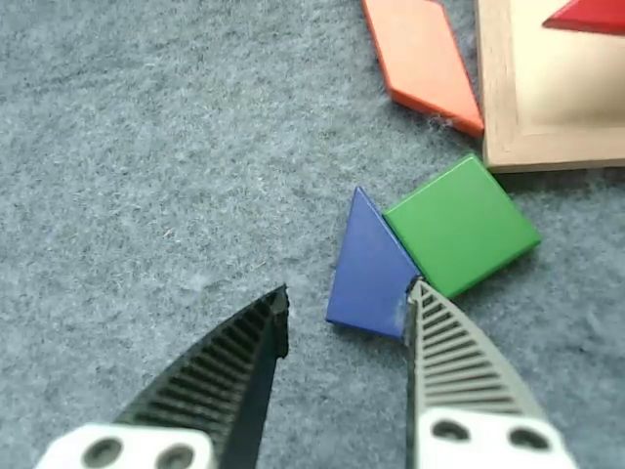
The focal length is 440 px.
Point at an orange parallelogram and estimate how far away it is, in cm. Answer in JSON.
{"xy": [426, 78], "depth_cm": 14.8}
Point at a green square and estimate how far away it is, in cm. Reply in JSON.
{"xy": [459, 225], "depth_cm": 13.7}
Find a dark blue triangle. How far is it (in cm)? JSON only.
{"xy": [376, 269], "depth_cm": 14.1}
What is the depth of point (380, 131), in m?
0.159
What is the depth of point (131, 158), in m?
0.184
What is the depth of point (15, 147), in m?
0.200
